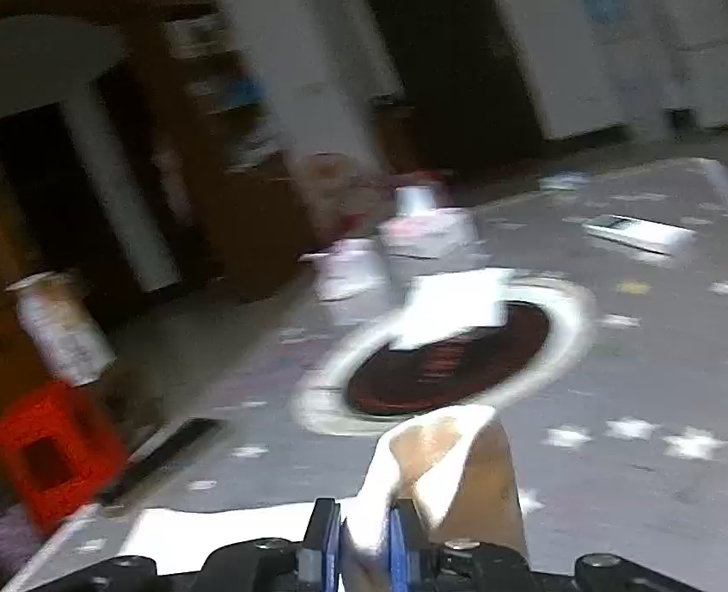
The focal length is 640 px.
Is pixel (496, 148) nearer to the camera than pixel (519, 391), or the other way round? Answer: pixel (519, 391)
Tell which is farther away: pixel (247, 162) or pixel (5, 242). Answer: pixel (247, 162)
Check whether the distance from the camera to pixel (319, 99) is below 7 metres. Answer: Yes
